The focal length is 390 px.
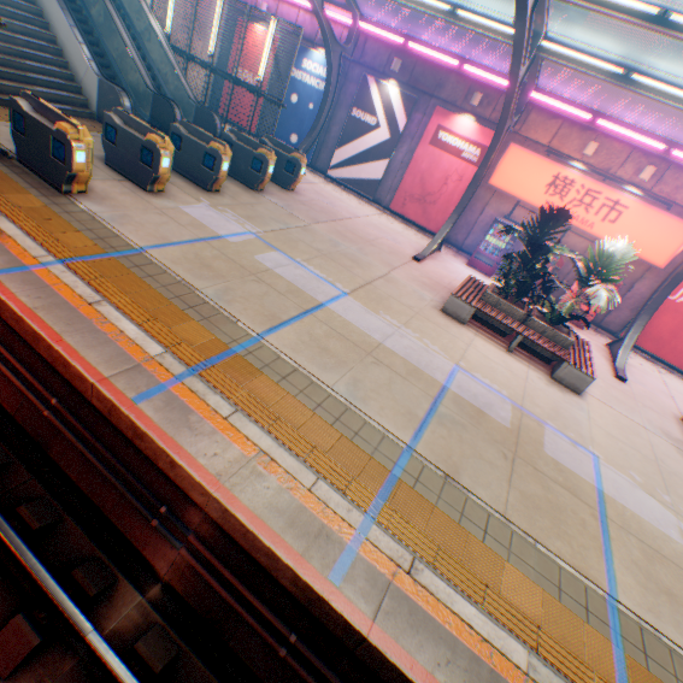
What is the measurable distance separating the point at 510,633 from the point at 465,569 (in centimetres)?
67

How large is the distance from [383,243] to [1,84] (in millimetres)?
11850

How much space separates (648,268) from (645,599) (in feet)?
41.0

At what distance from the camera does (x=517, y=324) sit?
10.2 meters

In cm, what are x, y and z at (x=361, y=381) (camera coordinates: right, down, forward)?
(35, 67, 665)

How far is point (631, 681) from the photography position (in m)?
4.36

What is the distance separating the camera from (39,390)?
506cm

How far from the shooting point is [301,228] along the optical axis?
11585 millimetres

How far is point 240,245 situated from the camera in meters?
9.00

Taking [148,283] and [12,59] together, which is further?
[12,59]

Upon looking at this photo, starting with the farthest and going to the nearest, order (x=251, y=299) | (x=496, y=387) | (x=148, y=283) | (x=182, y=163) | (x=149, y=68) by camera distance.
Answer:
(x=149, y=68), (x=182, y=163), (x=496, y=387), (x=251, y=299), (x=148, y=283)

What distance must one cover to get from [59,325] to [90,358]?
29.0 inches

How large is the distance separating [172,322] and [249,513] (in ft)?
10.7

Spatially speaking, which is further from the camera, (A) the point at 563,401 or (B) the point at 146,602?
(A) the point at 563,401

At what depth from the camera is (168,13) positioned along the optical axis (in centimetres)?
1567

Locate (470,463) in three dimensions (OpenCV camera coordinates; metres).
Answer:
(1.99, 1.87, 6.09)

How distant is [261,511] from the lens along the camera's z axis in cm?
417

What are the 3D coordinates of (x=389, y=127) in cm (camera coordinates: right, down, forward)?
(203, -909, 1605)

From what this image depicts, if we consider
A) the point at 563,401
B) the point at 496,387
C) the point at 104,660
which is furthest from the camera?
the point at 563,401

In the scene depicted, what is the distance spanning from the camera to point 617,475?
7.50 metres

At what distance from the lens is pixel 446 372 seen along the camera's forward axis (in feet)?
26.4

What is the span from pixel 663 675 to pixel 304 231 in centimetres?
1090

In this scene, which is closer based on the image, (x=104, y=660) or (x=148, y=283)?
(x=104, y=660)
